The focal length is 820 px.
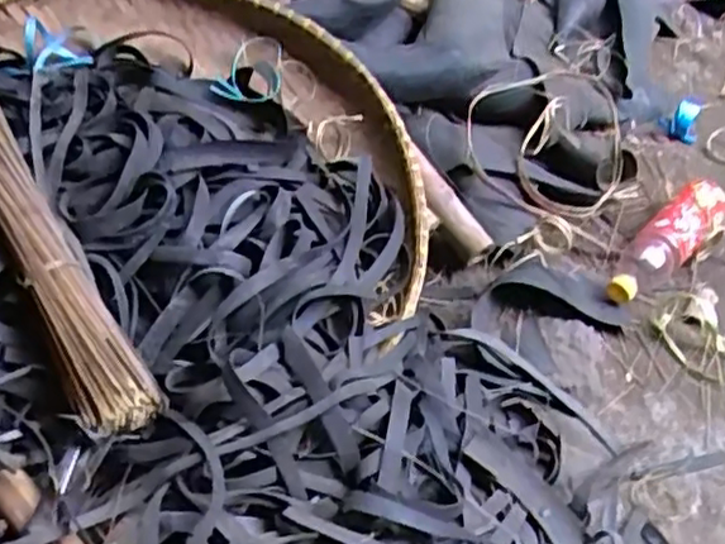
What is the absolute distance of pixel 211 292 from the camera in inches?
27.13

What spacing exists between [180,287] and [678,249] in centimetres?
52.9

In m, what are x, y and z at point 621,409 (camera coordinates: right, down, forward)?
(0.246, 0.130, 0.771)

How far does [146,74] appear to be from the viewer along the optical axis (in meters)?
0.830

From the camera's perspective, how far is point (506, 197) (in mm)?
877

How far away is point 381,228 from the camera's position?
755mm

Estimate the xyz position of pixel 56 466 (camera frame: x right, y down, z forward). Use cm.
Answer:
(-23.6, 14.9, 63.5)

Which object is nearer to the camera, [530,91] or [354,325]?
[354,325]

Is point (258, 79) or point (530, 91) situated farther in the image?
point (530, 91)

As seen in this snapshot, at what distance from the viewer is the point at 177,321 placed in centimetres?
69.3

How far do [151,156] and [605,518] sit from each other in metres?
0.500

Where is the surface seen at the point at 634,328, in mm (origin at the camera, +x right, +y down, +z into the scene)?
(280, 58, 836)

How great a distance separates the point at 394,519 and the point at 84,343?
273mm

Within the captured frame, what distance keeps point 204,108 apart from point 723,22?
780 mm

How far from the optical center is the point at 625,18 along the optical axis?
1.084 metres

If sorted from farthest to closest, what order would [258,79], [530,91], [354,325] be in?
[530,91] → [258,79] → [354,325]

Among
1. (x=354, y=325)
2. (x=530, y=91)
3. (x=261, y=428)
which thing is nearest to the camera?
(x=261, y=428)

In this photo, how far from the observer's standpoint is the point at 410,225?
0.791m

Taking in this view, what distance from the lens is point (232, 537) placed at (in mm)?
584

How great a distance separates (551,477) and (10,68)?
2.031 ft

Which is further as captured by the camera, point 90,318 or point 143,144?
point 143,144

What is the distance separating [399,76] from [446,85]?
0.183ft

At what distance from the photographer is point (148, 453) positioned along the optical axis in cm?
64.2
